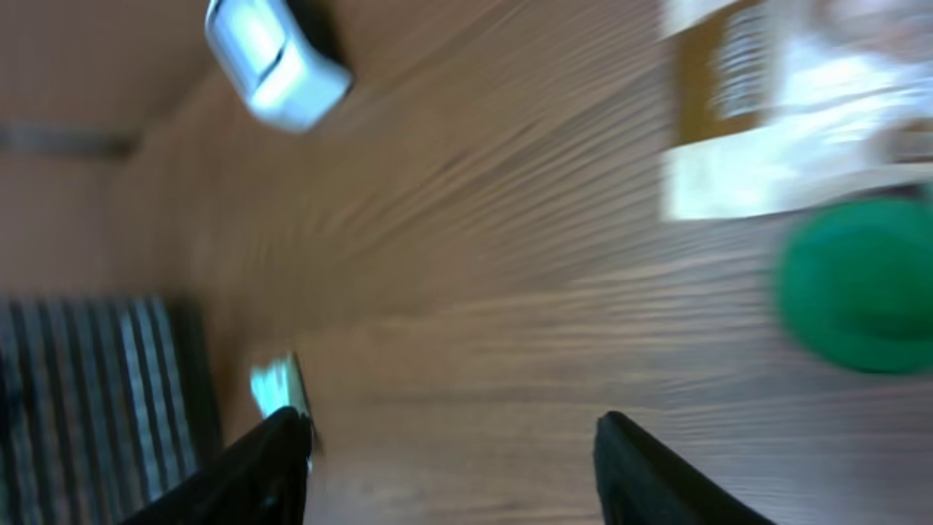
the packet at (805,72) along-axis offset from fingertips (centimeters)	16.5
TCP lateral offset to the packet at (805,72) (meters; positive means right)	+0.159
